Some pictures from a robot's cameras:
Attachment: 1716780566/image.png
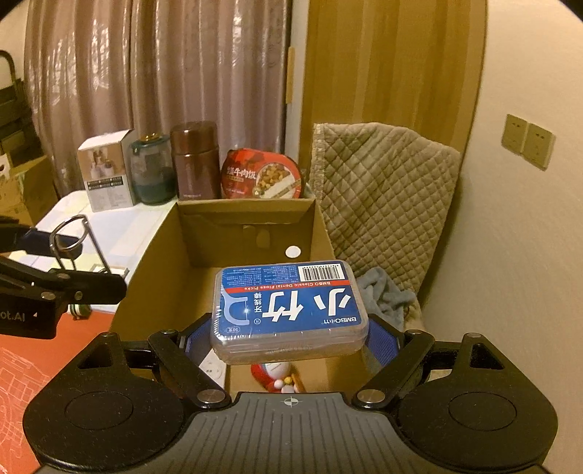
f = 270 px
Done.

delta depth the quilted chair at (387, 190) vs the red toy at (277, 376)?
39.1cm
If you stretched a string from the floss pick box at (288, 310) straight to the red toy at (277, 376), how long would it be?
17.6cm
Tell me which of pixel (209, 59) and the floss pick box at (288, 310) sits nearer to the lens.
the floss pick box at (288, 310)
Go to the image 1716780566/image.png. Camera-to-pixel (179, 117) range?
130.4cm
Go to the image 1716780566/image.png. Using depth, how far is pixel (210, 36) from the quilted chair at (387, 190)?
120.0cm
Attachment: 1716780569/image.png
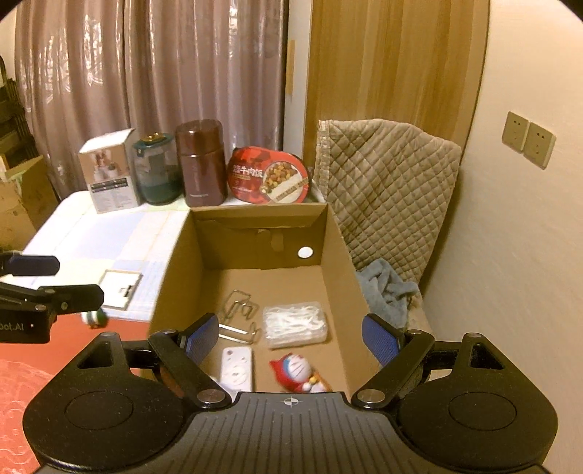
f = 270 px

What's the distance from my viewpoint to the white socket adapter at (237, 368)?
32.0cm
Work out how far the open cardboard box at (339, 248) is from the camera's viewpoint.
35.2cm
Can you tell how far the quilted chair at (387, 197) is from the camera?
68.8cm
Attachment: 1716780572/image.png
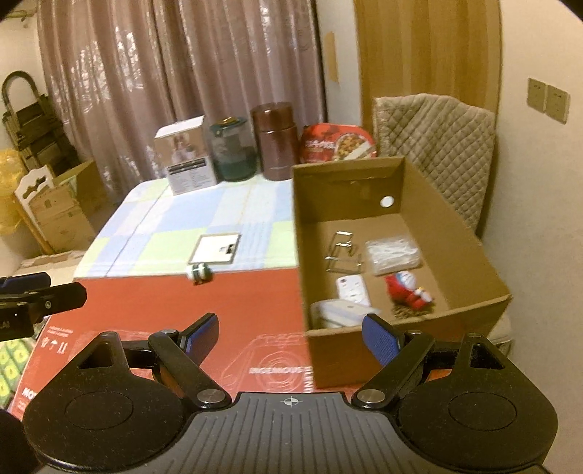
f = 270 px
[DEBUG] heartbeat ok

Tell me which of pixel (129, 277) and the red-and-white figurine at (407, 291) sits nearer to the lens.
the red-and-white figurine at (407, 291)
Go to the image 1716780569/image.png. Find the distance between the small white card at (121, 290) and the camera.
41.8cm
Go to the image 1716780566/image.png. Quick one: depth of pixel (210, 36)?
102.5cm
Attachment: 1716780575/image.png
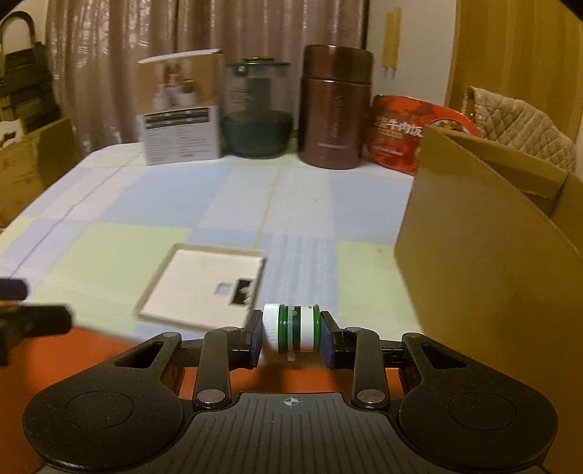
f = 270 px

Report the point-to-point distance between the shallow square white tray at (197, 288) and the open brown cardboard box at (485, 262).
19.7cm
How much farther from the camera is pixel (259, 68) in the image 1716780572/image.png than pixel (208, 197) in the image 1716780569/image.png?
62.6cm
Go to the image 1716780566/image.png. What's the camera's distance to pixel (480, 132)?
57.6cm
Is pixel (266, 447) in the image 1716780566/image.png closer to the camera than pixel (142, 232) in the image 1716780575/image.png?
yes
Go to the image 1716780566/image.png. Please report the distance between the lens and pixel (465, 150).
65.7cm
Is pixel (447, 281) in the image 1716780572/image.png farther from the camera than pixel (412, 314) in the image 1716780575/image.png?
yes
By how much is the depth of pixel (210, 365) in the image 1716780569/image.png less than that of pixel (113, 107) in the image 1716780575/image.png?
76.8cm
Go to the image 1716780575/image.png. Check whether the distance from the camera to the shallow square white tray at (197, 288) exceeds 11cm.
yes
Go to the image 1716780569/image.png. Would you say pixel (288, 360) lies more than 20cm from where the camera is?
yes
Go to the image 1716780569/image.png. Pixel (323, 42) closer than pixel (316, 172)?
yes
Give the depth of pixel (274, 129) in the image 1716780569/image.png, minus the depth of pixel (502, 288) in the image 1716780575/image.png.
127.4cm
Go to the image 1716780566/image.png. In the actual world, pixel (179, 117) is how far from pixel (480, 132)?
142.8cm
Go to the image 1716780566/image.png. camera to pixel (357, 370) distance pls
19.1cm
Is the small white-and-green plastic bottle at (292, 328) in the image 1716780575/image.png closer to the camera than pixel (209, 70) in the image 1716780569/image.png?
yes
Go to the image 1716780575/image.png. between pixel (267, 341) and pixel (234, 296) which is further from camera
pixel (234, 296)
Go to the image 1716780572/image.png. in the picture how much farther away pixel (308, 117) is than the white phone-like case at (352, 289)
106.8cm
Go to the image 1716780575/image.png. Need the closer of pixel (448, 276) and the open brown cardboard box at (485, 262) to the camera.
the open brown cardboard box at (485, 262)
